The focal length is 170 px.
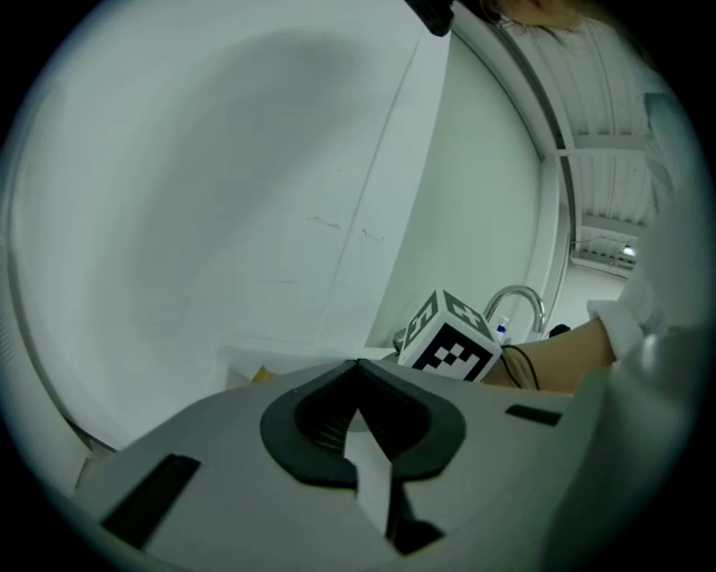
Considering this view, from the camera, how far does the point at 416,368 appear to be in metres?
0.116

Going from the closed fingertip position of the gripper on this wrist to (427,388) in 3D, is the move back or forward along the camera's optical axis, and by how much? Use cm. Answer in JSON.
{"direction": "back", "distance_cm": 3.9}

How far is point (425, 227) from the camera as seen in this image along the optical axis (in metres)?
0.490

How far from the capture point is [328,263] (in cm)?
24.1

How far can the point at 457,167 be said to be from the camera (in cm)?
49.0

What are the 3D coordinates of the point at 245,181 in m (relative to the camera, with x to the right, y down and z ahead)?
(-0.140, -0.128, 0.169)

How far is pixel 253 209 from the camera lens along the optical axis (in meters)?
0.183

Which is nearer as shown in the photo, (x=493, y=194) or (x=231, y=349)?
(x=231, y=349)

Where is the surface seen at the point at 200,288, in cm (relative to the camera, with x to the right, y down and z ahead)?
(-20.6, 0.6, 17.5)

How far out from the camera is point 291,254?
217 mm

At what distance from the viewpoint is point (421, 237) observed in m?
0.491

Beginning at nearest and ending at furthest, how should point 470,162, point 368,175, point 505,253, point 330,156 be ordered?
1. point 330,156
2. point 368,175
3. point 470,162
4. point 505,253

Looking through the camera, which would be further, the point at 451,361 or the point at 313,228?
the point at 313,228

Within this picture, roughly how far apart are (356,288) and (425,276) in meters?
0.352

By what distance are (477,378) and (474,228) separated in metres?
0.700

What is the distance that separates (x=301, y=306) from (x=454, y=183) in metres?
0.636

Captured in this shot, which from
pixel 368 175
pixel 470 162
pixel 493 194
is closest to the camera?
pixel 368 175

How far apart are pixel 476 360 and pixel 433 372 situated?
34mm

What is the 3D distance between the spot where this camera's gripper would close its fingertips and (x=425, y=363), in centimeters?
4.3

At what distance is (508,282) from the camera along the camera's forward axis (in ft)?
2.765

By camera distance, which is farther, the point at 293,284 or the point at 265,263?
the point at 293,284

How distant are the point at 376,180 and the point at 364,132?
8.1cm

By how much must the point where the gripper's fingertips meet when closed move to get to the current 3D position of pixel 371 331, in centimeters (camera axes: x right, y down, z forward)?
(3.5, 9.1, 39.1)

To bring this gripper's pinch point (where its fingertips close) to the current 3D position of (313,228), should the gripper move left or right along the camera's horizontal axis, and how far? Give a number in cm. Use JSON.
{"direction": "left", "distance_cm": 6.8}

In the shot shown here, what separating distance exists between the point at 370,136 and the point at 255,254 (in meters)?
0.246

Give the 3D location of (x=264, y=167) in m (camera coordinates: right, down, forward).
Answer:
(-0.118, -0.149, 0.173)

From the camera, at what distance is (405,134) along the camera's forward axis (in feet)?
0.764
